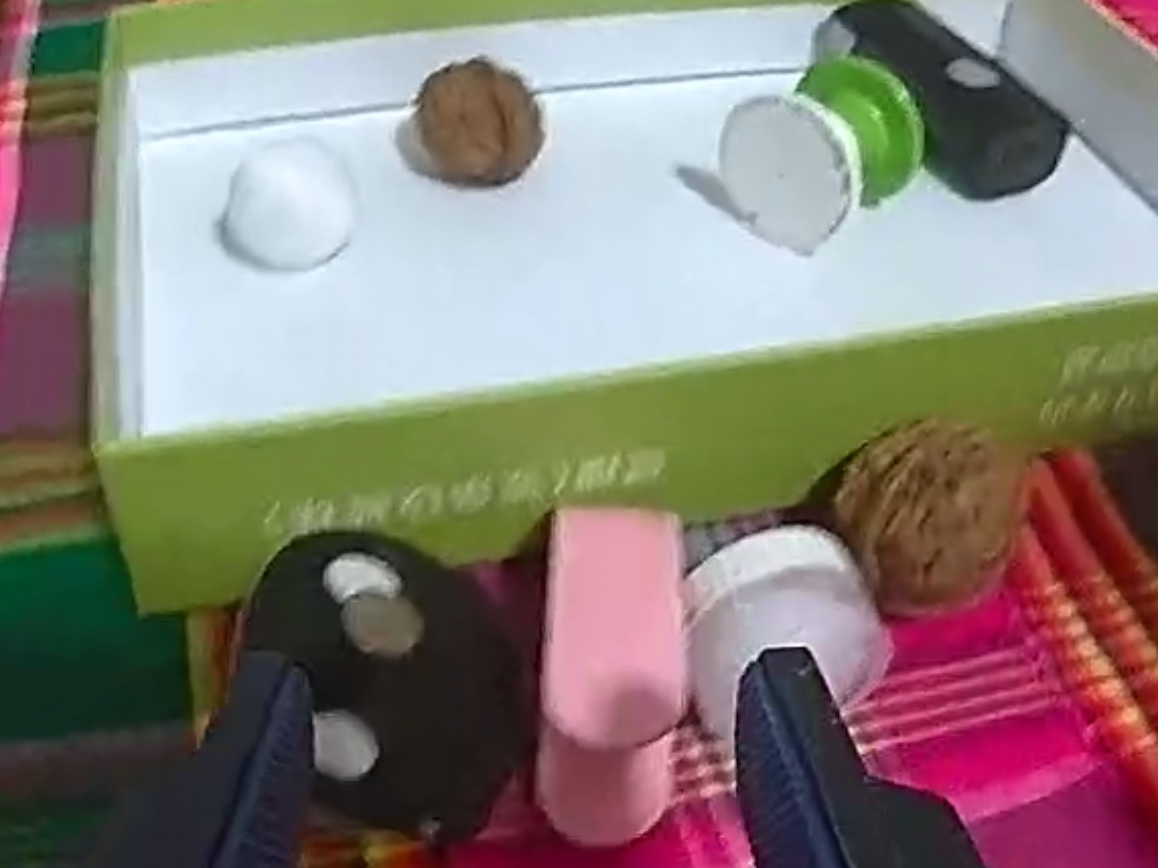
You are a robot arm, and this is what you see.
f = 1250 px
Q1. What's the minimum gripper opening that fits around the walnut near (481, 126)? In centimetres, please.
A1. 2.7 cm

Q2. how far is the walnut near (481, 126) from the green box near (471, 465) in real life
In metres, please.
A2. 0.107 m

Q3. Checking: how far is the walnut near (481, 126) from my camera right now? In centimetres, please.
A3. 25.9 cm

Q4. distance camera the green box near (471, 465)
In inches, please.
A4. 6.8 in

